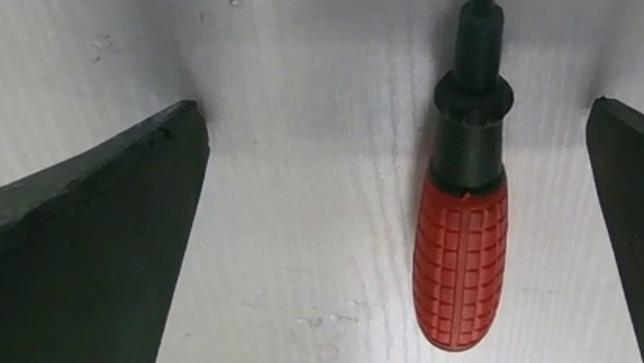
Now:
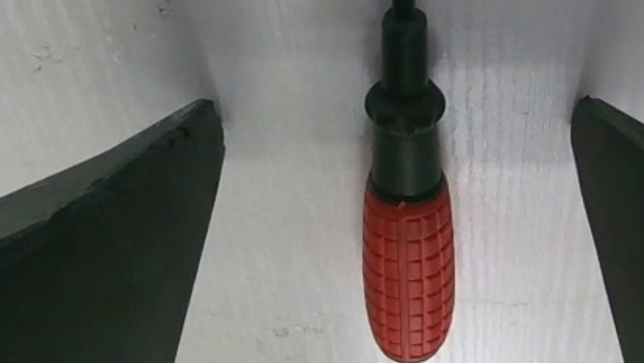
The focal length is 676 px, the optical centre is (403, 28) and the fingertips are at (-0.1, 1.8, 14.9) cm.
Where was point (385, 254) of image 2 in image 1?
[444, 244]
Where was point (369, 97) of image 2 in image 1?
[439, 90]
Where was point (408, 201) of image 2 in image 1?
[472, 192]
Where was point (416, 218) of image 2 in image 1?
[479, 209]
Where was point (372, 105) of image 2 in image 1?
[444, 97]
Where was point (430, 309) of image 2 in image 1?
[483, 297]
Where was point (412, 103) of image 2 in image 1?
[485, 97]
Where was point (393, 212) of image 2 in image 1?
[456, 203]
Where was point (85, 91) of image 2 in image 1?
[145, 81]
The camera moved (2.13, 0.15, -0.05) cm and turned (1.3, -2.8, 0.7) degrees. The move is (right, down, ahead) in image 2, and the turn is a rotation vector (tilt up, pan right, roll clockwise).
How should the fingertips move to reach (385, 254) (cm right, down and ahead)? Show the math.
In image 1: (444, 244)
Lens distortion: small
Corrected for the turn = (444, 244) rotated by (-1.3, 2.8, -0.7) degrees = (480, 261)
Shift in x = 480 - 385 = 95 px
Pixels from centre = 480 - 403 = 77 px
Depth = (focal length * move right - pixels from centre * move ahead) / shift = (676 * 2.13 - 77 * (-0.05)) / 95 = (1439.88 - (-3.85)) / 95 = 1443.73 / 95 = 15.2 cm
Right of the camera = (x - centre x) * depth / focal length = (385 - 403) * 15.2 / 676 = -0.4 cm
Down from the camera = (y - centre y) * depth / focal length = (254 - 28) * 15.2 / 676 = 5.1 cm
Offset = (right, down, depth) - fingertips = (-0.4, 5.1, 15.2) - (-0.1, 1.8, 14.9) = (-0.3, 3.3, 0.3) cm
Is that point where the fingertips would close? no
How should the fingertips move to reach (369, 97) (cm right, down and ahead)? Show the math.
In image 1: (439, 90)
Lens distortion: small
Corrected for the turn = (439, 90) rotated by (-1.3, 2.8, -0.7) degrees = (473, 105)
Shift in x = 473 - 369 = 104 px
Pixels from centre = 473 - 403 = 70 px
Depth = (focal length * move right - pixels from centre * move ahead) / shift = (676 * 2.13 - 70 * (-0.05)) / 104 = (1439.88 - (-3.5)) / 104 = 1443.38 / 104 = 13.9 cm
Right of the camera = (x - centre x) * depth / focal length = (369 - 403) * 13.9 / 676 = -0.7 cm
Down from the camera = (y - centre y) * depth / focal length = (97 - 28) * 13.9 / 676 = 1.4 cm
Offset = (right, down, depth) - fingertips = (-0.7, 1.4, 13.9) - (-0.1, 1.8, 14.9) = (-0.6, -0.4, -1.0) cm
Is that point where the fingertips would close? maybe
